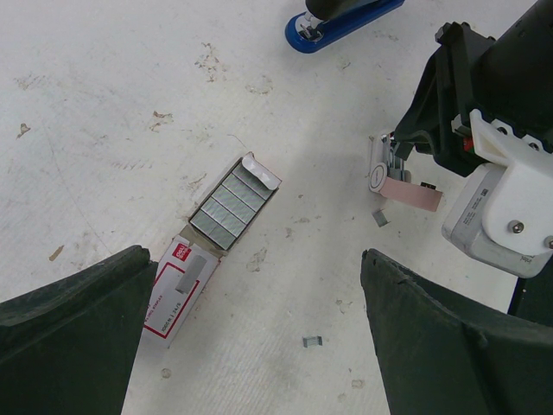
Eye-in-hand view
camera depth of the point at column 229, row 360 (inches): 10.4
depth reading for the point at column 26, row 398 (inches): 2.8
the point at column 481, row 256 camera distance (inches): 6.6
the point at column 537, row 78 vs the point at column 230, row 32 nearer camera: point at column 537, row 78
